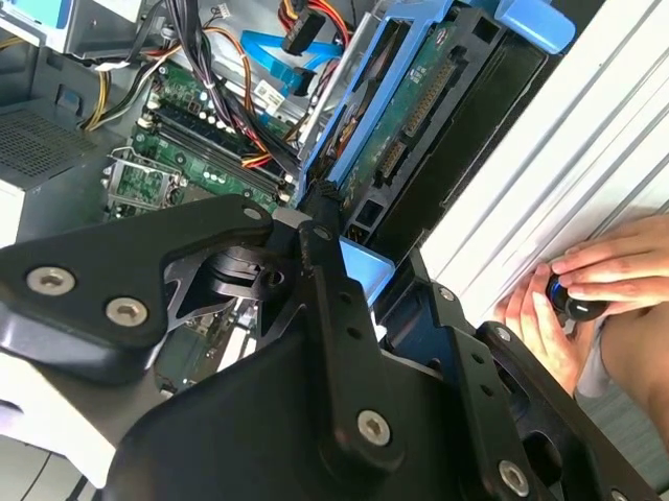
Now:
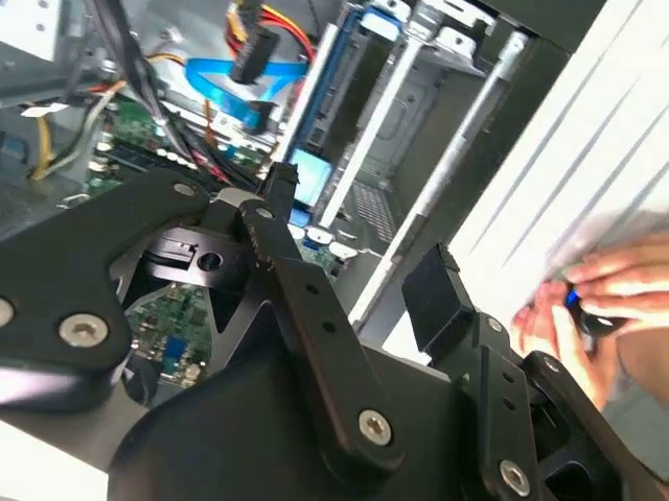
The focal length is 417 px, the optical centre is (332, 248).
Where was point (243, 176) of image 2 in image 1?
[276, 142]
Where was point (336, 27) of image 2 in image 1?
[370, 15]
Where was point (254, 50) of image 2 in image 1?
[303, 27]
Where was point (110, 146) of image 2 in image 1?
[157, 105]
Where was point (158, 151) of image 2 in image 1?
[199, 114]
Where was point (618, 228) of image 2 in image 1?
[607, 224]
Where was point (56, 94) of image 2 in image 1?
[124, 53]
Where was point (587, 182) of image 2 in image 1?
[582, 179]
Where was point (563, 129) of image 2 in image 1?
[564, 128]
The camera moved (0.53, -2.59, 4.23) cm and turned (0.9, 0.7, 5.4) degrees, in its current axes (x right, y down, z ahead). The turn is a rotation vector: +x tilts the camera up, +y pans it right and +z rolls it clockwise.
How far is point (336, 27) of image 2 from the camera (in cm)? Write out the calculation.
In image 1: (370, 15)
Lens distortion: small
Without the rotation = (370, 15) rotated by (-0.9, -0.7, -5.4) degrees = (343, 21)
Parallax in x = 343 - 336 = 7 px, too small to triangulate
Depth by eye: about 20.0 cm
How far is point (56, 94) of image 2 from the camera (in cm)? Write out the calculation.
In image 1: (124, 53)
Lens distortion: small
Without the rotation = (124, 53) rotated by (-0.9, -0.7, -5.4) degrees = (102, 80)
Parallax in x = 102 - 56 = 46 px
Pixels from centre = 102 - 332 = -230 px
Depth = (focal length * move right - pixels from centre * move ahead) / parallax = (417 * 0.53 - (-230) * 4.23) / 46 = (221.01 - (-972.9)) / 46 = 1193.91 / 46 = 26.0 cm
